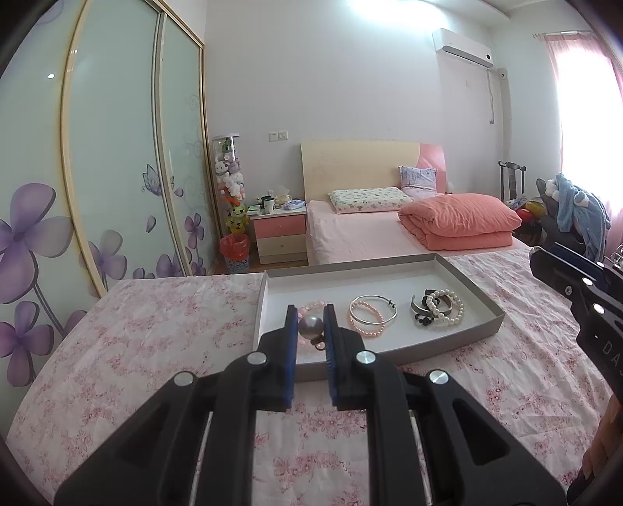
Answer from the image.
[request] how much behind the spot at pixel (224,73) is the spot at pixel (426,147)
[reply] 1.2 ft
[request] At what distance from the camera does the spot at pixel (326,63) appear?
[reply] 5.6 ft
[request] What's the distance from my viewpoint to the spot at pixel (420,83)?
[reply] 5.9 ft
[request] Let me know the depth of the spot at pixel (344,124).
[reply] 6.5 ft
